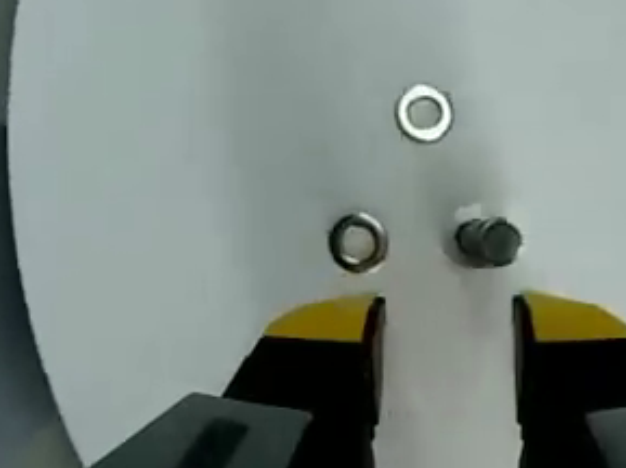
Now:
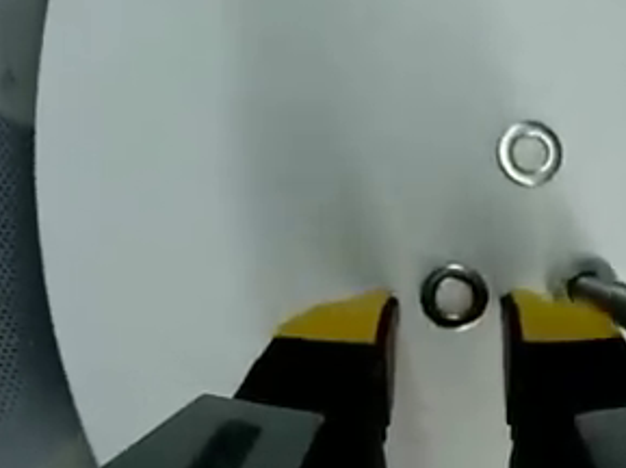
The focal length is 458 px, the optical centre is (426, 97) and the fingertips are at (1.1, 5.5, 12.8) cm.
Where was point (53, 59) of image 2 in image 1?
[23, 57]
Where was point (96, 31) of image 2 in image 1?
[60, 25]
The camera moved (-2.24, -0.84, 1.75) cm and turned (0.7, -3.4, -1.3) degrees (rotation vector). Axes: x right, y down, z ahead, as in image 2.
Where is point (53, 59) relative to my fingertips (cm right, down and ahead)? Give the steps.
Same point in image 1: (23, 57)
Lens distortion: too large to triangulate
Estimated depth ≈ 15.9 cm
Right of the camera ≈ -17.3 cm
Down from the camera ≈ -1.7 cm
From the fingertips = (right, down, depth) - fingertips = (-17.3, -1.7, 15.9) - (1.1, 5.5, 12.8) = (-18.4, -7.2, 3.1) cm
Between the fingers? no
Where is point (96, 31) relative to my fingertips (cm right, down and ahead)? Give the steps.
Same point in image 1: (60, 25)
Lens distortion: too large to triangulate
Estimated depth ≈ 16.0 cm
Right of the camera ≈ -14.4 cm
Down from the camera ≈ -2.9 cm
From the fingertips = (right, down, depth) - fingertips = (-14.4, -2.9, 16.0) - (1.1, 5.5, 12.8) = (-15.5, -8.4, 3.2) cm
Between the fingers? no
